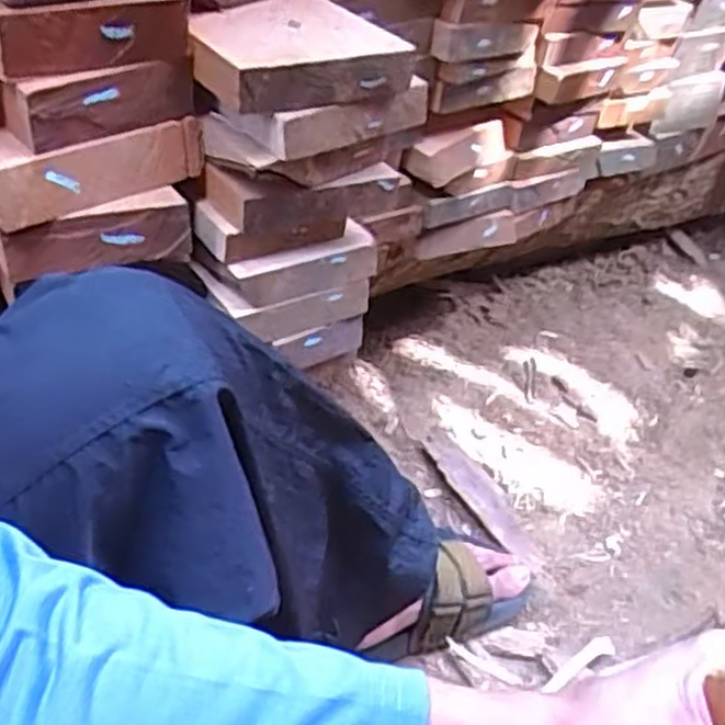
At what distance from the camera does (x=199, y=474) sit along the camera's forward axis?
36.4 cm

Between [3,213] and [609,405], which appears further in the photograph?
[609,405]

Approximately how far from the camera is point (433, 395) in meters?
1.012

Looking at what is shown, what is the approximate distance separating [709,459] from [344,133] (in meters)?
0.747

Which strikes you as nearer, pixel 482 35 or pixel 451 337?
pixel 482 35

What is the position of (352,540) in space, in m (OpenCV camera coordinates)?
(-0.007, 0.121, 0.557)

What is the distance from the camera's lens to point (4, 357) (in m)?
0.353

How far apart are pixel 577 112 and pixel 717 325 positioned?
529 millimetres

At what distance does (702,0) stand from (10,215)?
2.613ft

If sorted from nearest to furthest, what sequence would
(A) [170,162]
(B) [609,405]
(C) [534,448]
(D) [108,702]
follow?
(D) [108,702] < (A) [170,162] < (C) [534,448] < (B) [609,405]

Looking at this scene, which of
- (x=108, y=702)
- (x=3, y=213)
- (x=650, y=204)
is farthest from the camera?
(x=650, y=204)

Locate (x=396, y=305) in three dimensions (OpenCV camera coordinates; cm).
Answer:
(4.5, -7.7, 110.5)

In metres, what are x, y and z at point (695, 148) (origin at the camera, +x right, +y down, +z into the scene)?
(0.446, -0.286, 1.117)

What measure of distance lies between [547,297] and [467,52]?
0.526 metres

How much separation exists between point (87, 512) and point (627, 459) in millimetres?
809

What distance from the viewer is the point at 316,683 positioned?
1.049ft

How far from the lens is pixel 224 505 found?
37.0 centimetres

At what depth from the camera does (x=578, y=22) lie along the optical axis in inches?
31.68

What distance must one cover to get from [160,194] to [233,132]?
6.6cm

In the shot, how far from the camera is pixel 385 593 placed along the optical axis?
582 millimetres

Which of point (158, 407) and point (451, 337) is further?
point (451, 337)

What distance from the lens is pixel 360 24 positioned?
57.6 cm

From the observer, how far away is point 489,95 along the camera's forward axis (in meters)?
0.791
